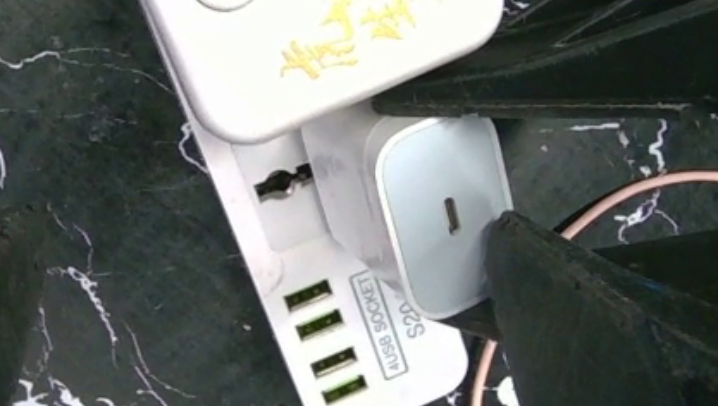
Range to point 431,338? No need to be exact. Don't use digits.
Twenty-two centimetres

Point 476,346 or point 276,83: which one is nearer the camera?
Point 276,83

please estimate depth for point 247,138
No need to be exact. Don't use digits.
Twelve centimetres

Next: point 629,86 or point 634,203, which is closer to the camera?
Point 629,86

